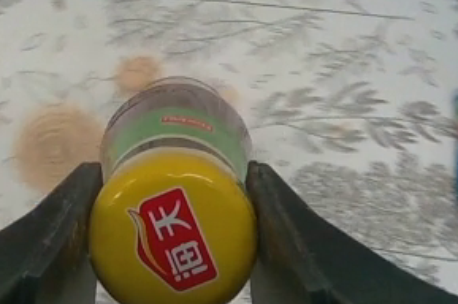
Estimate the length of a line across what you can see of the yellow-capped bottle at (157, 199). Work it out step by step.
Actual size ≈ 2.8 cm
Edge pixels: (97, 199), (246, 199)
Apparent size = 246 − 97 = 149 px
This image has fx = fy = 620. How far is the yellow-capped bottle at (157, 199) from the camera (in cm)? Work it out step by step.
Depth = focal length × actual size / apparent size = 620 × 2.8 / 149 = 11.7 cm
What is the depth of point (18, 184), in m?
0.317
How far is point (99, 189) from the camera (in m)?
0.125
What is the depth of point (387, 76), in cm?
31.8
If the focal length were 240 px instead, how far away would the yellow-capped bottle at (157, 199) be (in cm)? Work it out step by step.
Depth = focal length × actual size / apparent size = 240 × 2.8 / 149 = 4.5 cm
